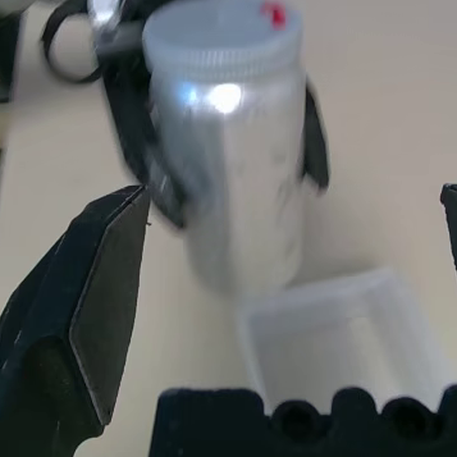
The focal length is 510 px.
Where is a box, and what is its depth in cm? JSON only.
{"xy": [336, 347], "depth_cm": 30.9}
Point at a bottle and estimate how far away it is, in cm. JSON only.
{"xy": [227, 147], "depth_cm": 16.7}
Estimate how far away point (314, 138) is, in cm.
20.8
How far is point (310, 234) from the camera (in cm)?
37.0
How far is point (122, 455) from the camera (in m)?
0.261
